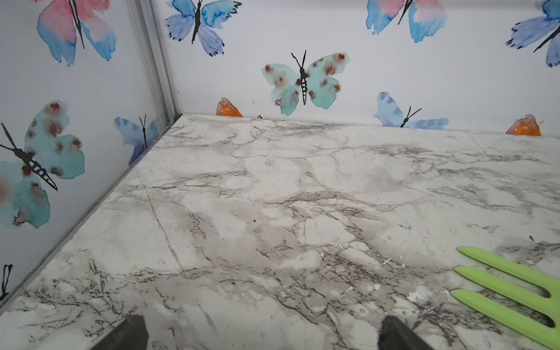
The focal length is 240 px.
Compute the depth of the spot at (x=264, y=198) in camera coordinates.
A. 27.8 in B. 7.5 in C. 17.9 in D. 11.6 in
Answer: D
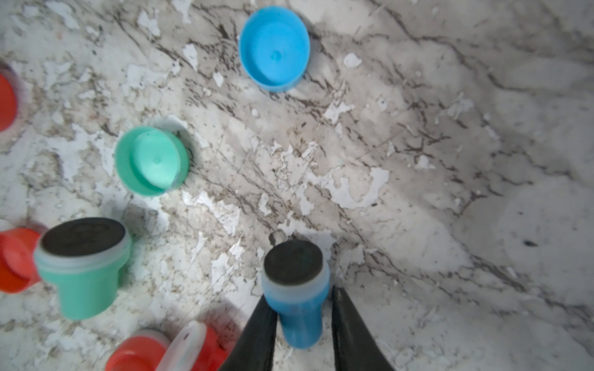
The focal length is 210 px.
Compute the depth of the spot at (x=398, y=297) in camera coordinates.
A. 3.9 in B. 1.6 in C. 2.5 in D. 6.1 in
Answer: A
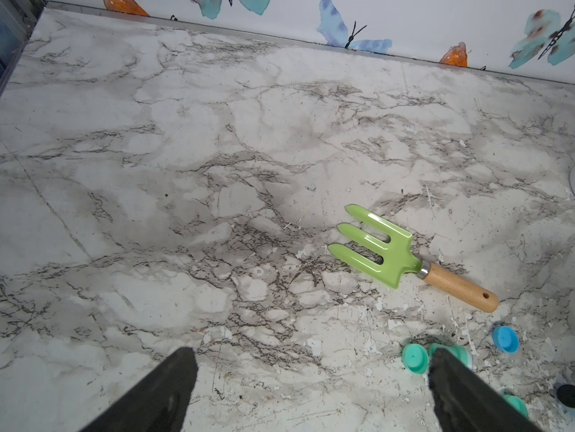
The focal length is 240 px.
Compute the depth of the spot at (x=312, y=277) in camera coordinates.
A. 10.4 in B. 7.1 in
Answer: A
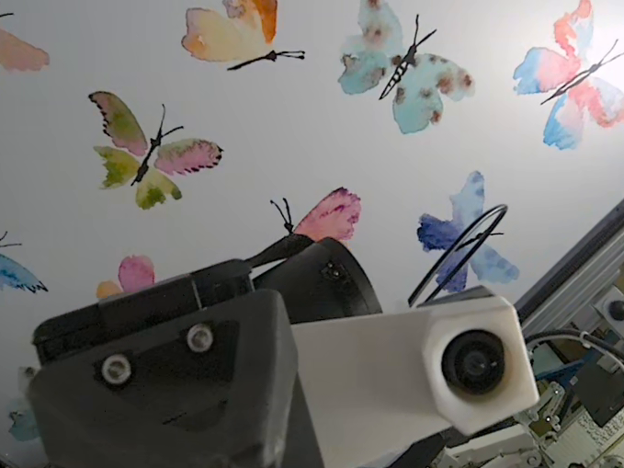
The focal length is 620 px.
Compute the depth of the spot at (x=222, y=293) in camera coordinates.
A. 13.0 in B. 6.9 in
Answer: B
